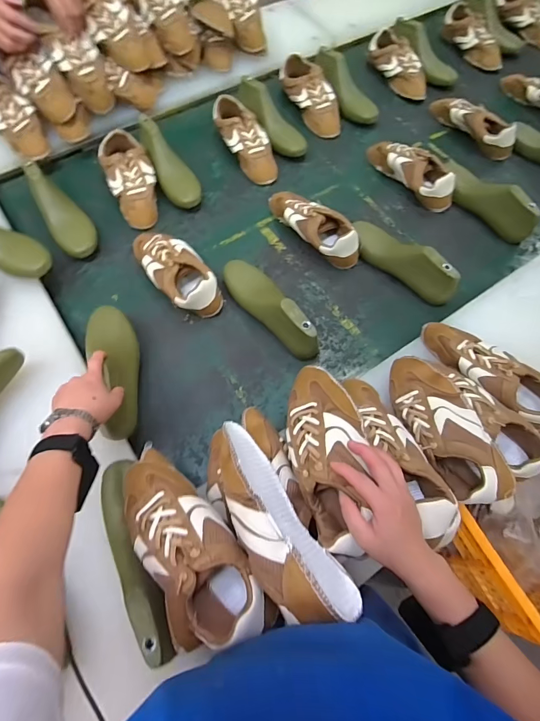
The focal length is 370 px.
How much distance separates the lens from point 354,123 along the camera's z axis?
1.004m

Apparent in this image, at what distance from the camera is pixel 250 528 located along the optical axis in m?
0.400

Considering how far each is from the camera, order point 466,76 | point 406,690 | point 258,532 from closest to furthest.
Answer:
point 406,690 < point 258,532 < point 466,76

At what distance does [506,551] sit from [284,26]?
148.8 centimetres

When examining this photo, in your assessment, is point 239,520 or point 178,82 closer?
point 239,520

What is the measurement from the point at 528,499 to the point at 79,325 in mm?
947

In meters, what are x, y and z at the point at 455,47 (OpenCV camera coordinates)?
(0.575, -0.970, 1.153)

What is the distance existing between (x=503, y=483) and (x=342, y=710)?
0.414 m

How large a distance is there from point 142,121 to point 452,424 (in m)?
0.897

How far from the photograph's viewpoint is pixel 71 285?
2.526 ft

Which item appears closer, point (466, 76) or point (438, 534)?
point (438, 534)

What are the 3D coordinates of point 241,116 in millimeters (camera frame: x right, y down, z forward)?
(-69, -584, 891)

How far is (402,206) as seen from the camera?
0.884m

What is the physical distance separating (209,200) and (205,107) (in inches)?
11.81

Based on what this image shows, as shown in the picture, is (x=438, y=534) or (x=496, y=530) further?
(x=496, y=530)

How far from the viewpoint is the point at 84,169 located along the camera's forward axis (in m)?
0.902

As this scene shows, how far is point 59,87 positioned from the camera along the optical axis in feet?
2.710

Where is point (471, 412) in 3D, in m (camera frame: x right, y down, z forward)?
(0.304, 0.079, 0.560)

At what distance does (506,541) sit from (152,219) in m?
0.963

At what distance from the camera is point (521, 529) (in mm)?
648

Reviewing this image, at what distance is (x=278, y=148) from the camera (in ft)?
3.019

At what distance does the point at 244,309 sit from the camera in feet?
2.465

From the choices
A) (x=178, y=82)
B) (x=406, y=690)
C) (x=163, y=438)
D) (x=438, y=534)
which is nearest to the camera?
(x=406, y=690)
